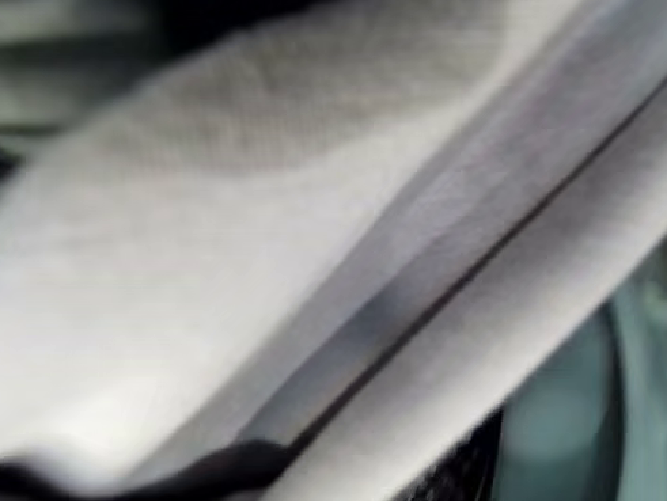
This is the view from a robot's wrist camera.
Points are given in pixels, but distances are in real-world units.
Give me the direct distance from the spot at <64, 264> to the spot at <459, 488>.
Approx. 156 millimeters.

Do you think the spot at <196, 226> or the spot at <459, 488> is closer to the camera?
The spot at <196, 226>.

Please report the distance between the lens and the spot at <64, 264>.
Approx. 78 millimeters.

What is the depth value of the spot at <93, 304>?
Approx. 82 millimeters.

